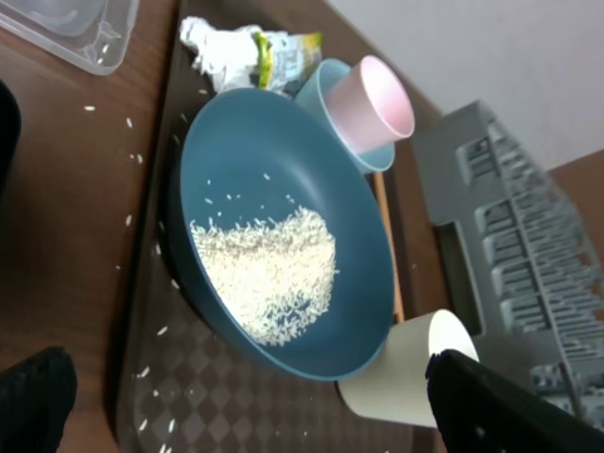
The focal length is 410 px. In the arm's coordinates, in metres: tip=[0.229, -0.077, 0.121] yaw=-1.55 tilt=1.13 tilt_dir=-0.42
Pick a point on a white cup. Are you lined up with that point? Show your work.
White cup: at (383, 394)
Spot straight below the gripper: (52, 405)
Offset right in the picture: about 0.200 m
Offset up in the picture: about 0.018 m
Picture right, in the arm's axes = (cos(yaw), sin(yaw)) = (cos(-1.55), sin(-1.55)) = (0.021, -1.000)
Picture up, in the arm's axes = (-sin(yaw), cos(yaw)) = (1.000, 0.021)
Move = offset right * picture right + offset up * picture up = 0.200 * (0.021, -1.000) + 0.018 * (1.000, 0.021) = (0.022, -0.200) m
New position = tip + move = (0.229, -0.077) + (0.022, -0.200) = (0.251, -0.277) m
Length of the move = sqrt(0.022^2 + (-0.200)^2) = 0.201 m
Lined up (within 0.02 m)? 0.201 >= 0.02, so no
